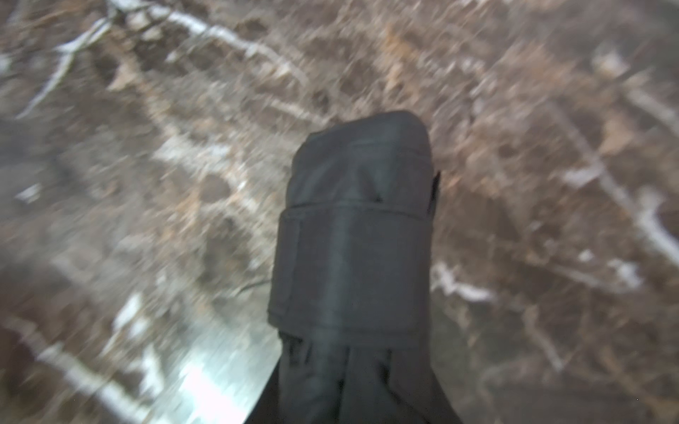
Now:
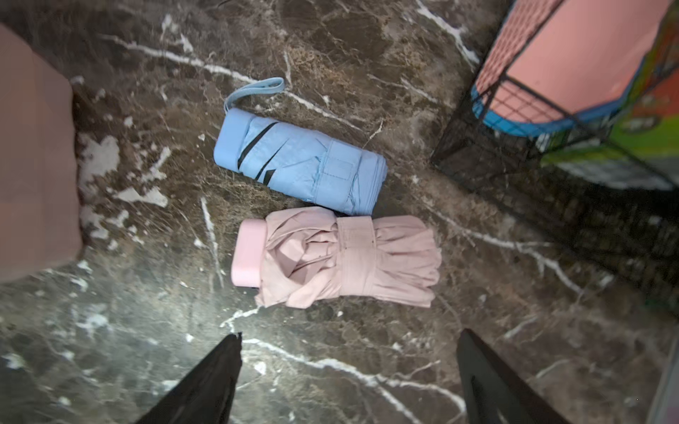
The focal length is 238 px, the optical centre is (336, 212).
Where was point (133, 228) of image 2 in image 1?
out of view
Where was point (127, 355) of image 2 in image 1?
out of view
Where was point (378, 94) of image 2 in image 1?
out of view
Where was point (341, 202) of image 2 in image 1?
out of view
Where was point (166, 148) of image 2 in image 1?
out of view
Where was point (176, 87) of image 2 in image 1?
out of view
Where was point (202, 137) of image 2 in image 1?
out of view
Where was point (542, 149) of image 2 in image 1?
out of view
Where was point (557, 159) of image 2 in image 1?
out of view
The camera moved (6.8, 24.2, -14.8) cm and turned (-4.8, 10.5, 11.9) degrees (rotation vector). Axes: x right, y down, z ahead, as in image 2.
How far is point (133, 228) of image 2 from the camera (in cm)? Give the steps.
Match in image 1: out of view, so can't triangulate
Depth ≈ 23.0 cm
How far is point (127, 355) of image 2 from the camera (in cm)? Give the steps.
Match in image 1: out of view, so can't triangulate
Depth ≈ 22.2 cm
